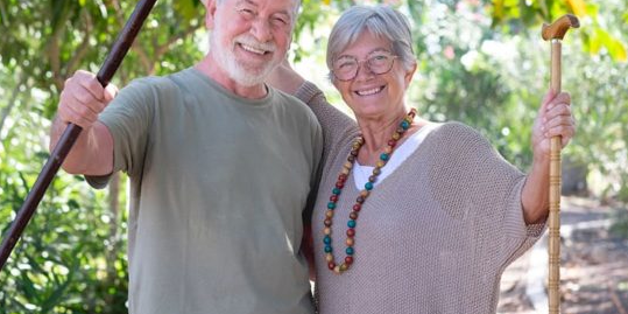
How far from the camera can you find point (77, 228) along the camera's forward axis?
238 inches

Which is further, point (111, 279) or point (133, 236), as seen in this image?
point (111, 279)

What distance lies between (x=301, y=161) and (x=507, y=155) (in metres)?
10.1

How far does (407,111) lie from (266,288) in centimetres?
61

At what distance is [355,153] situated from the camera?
9.83 feet

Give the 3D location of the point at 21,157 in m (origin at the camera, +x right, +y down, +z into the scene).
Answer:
(-1.41, 0.00, 6.11)

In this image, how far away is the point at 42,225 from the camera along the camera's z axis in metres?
5.04

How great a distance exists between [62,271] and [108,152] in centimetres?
317

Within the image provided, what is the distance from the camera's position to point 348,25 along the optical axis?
116 inches

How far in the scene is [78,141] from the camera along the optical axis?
2350 mm

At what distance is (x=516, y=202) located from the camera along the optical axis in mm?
2691

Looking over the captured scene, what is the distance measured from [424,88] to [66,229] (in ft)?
27.8

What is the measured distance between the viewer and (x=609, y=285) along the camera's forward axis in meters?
8.93

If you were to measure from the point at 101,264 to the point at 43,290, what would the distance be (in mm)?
1868

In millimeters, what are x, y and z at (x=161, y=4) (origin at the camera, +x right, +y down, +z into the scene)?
(-772, -772, 6403)

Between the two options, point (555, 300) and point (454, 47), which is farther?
point (454, 47)

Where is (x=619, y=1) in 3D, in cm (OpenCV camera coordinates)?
(230, -117, 956)

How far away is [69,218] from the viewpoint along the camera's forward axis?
5674 mm

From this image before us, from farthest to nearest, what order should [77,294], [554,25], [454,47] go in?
[454,47] → [77,294] → [554,25]

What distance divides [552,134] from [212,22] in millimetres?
795

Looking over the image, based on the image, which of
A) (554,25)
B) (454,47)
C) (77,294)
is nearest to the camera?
(554,25)

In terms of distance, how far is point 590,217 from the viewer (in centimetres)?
1371
